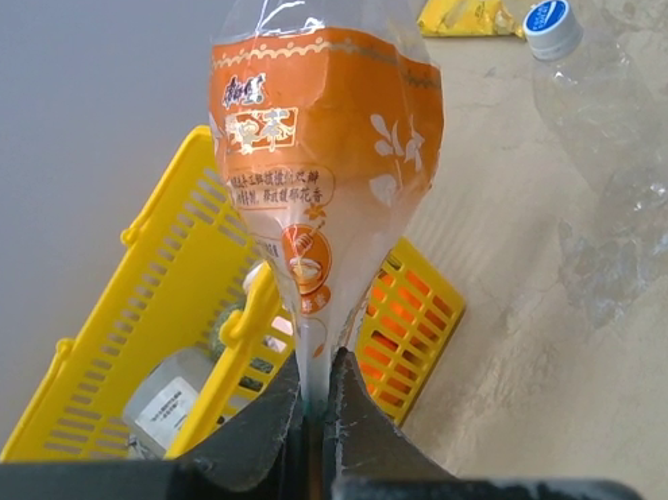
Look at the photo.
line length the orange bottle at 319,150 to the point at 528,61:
24.7 inches.
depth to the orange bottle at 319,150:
3.6 inches.
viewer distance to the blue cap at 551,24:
12.8 inches.
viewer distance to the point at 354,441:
3.2 inches.
